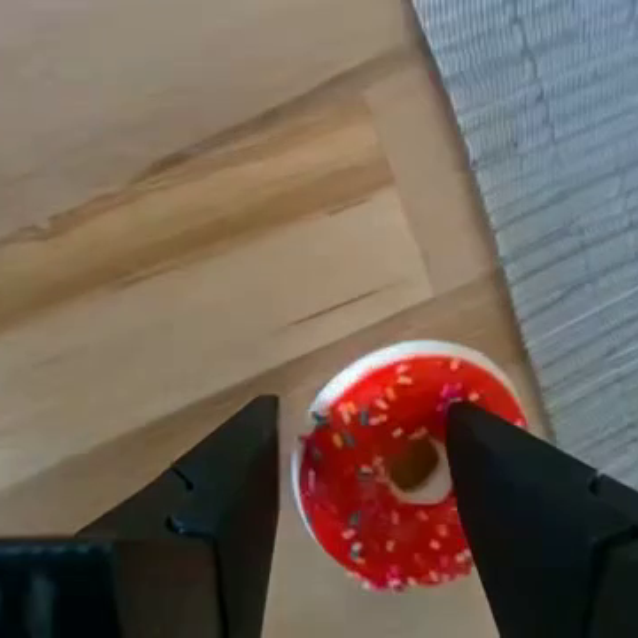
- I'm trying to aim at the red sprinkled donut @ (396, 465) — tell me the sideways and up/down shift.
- 0.2 in to the right, 0.4 in down.
